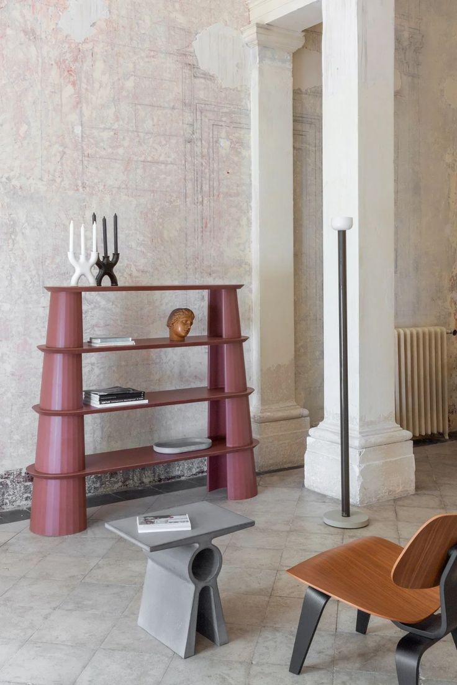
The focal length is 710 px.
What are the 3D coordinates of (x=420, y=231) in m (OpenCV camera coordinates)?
(1.80, -1.03, 6.63)

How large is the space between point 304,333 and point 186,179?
1.67m

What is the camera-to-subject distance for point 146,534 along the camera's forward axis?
110 inches

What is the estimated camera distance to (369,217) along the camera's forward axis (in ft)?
15.5

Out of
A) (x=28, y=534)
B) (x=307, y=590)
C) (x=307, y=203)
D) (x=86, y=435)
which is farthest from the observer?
(x=307, y=203)

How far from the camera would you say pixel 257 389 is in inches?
224

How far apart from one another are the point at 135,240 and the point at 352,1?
2155 millimetres

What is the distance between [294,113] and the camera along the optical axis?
233 inches

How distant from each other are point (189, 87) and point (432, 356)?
318 centimetres

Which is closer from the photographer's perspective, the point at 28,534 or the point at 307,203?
the point at 28,534

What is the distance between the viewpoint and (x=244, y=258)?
564 cm

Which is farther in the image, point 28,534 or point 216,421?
point 216,421

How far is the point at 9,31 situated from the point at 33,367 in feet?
7.13

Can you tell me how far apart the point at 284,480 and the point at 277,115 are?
9.37ft

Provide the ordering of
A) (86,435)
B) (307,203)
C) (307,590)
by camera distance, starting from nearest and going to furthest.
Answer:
(307,590) → (86,435) → (307,203)

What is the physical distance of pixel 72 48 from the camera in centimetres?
479

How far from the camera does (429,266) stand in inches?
264

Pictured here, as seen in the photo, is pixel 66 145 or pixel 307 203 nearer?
pixel 66 145

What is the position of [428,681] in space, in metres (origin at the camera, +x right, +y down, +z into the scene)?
(0.73, 1.25, 2.61)

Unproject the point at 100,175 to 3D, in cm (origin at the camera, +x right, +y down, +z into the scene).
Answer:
(-89, -116, 493)

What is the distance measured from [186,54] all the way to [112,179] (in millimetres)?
1150

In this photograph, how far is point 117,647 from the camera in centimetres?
287

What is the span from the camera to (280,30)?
5.57 metres
